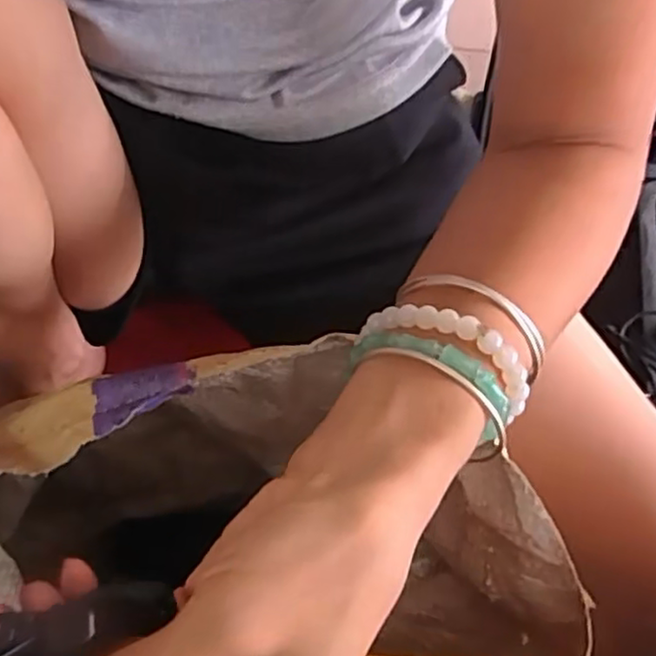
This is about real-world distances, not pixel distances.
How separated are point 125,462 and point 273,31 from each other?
27.7 cm

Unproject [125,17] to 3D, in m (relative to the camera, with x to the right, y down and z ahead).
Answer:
(-0.082, -0.120, 0.277)

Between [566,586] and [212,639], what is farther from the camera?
[566,586]

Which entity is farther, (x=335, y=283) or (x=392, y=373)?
(x=335, y=283)

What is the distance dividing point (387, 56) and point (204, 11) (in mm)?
114

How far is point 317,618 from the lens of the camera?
0.154 m

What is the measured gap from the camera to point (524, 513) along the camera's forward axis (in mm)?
292

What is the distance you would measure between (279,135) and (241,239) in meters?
0.072

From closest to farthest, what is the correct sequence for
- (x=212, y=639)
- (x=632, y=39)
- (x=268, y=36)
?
(x=212, y=639)
(x=632, y=39)
(x=268, y=36)

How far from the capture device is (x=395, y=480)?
18.3 cm

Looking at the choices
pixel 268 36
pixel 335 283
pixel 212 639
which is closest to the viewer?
pixel 212 639

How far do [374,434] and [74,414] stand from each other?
0.164 metres

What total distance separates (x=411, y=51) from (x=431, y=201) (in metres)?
0.080

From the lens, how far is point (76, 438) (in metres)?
0.287

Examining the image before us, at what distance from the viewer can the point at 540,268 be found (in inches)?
10.26

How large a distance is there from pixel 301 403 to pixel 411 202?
137 mm

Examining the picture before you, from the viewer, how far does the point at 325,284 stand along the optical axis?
0.414 m

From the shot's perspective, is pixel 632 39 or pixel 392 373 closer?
pixel 392 373

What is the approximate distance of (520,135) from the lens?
29.7cm

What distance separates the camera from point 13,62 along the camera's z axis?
20.0 cm

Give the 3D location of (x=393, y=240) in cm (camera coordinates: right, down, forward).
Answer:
(3.5, -4.8, 41.6)

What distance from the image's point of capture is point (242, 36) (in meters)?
0.301

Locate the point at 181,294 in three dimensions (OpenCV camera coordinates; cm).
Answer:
(-9.6, -2.0, 42.8)
